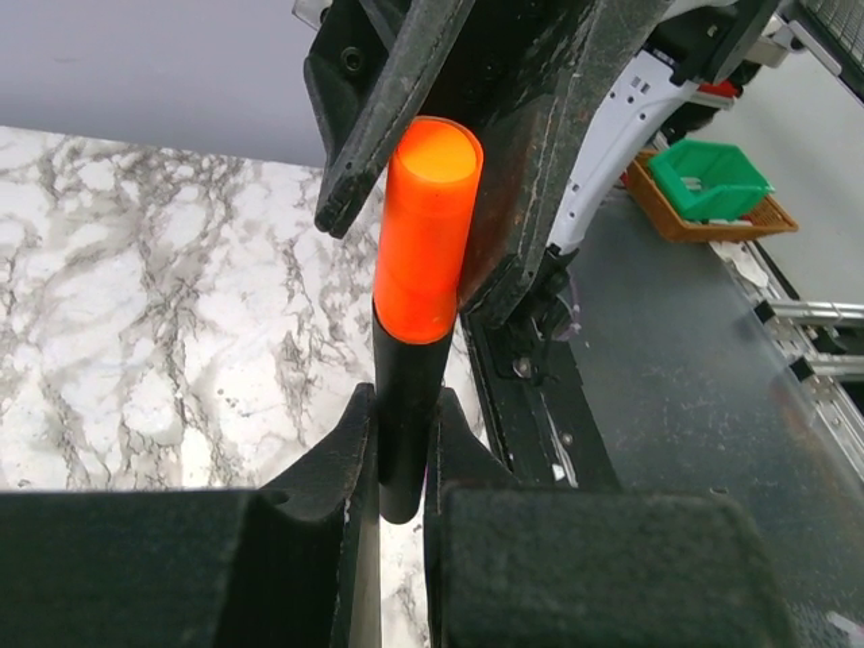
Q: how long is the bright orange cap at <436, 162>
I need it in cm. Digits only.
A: 4.0
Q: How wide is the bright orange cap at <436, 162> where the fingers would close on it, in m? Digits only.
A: 0.014
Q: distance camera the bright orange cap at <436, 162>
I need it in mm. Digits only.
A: 81
